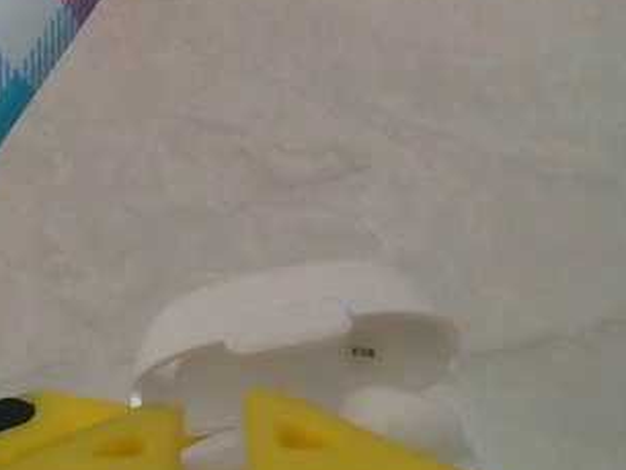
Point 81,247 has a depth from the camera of 565 mm.
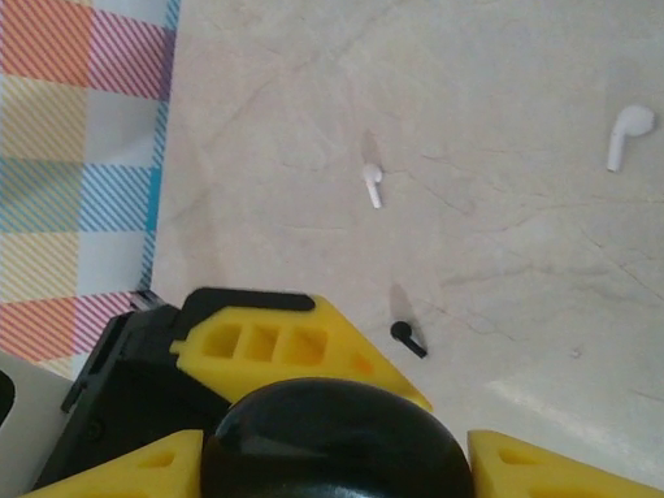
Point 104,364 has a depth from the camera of 144 mm.
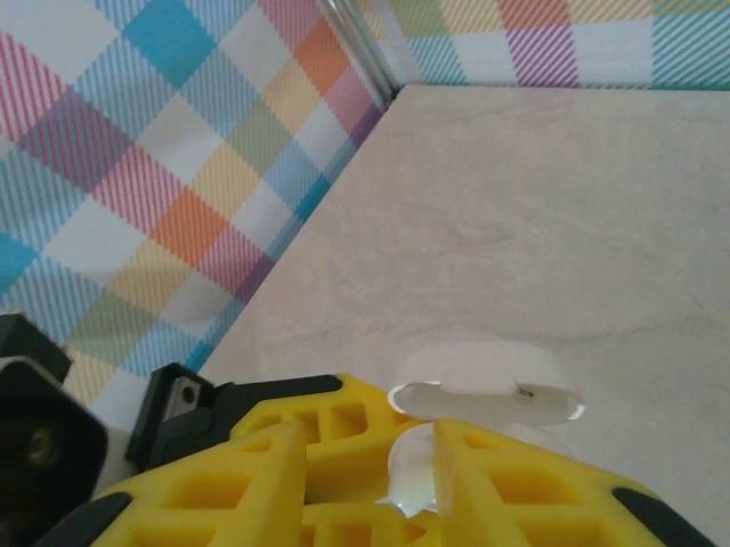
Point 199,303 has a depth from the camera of 692 mm.
